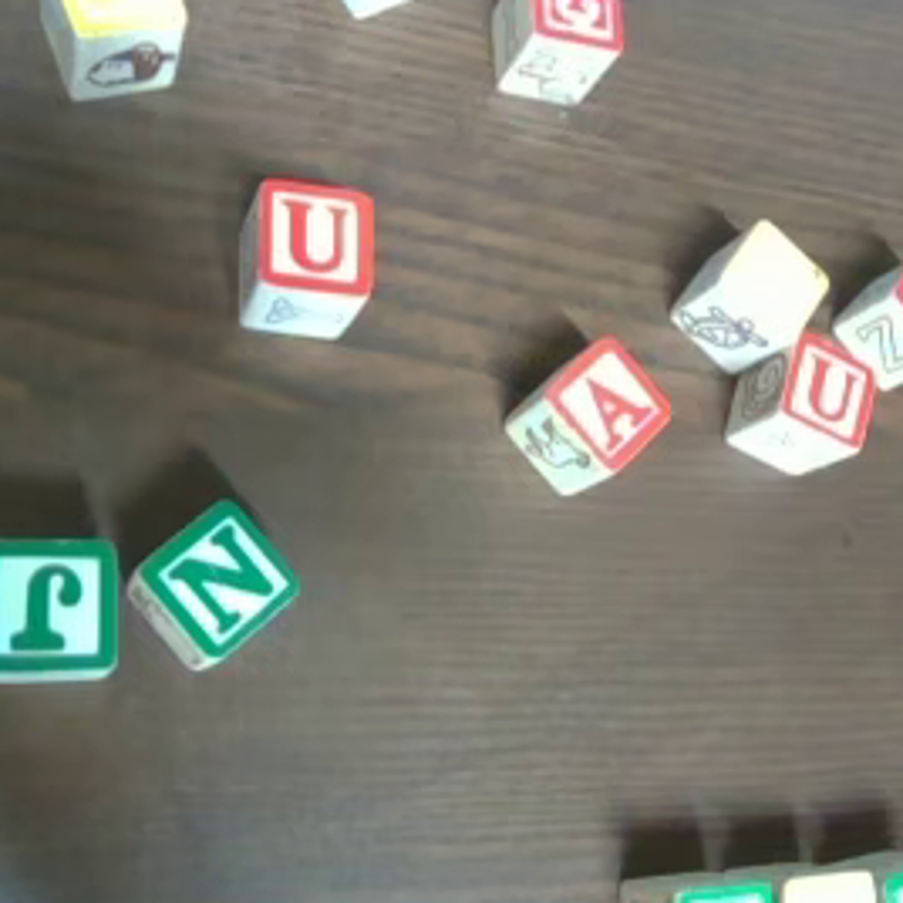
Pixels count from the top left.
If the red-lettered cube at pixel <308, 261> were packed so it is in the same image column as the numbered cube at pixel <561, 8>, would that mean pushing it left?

No

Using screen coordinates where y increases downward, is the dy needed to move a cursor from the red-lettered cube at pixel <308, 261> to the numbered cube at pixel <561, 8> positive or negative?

Negative

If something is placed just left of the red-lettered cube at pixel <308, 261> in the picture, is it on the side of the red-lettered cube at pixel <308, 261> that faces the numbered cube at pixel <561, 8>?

No

